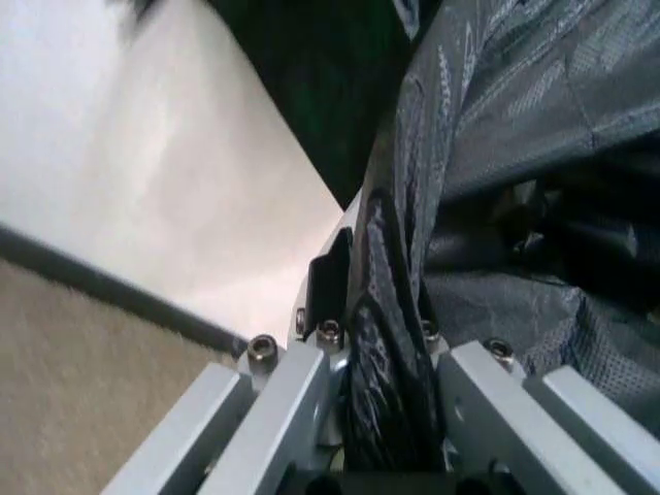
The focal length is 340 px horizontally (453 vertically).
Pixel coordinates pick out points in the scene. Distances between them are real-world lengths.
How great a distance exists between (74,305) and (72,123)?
244mm

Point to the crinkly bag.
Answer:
(516, 155)

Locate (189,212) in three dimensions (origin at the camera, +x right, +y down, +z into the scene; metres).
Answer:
(-0.168, -0.032, 0.405)

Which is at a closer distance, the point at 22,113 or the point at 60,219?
the point at 22,113

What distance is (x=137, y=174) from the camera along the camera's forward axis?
1.188 ft

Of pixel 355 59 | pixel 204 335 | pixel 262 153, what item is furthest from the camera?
pixel 204 335

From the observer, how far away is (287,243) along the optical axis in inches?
17.85

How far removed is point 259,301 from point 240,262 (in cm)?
8.3

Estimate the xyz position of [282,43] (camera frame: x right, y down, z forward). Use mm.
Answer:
(-38, -127, 276)

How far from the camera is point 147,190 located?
37.8 cm

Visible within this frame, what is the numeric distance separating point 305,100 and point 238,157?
0.10m

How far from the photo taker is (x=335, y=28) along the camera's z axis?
26.0 centimetres

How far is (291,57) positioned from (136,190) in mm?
221

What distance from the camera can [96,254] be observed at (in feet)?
1.46

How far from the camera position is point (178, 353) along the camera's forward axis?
1.849ft

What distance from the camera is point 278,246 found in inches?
17.98

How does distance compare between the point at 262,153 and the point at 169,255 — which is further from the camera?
the point at 169,255

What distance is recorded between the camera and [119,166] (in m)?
0.35
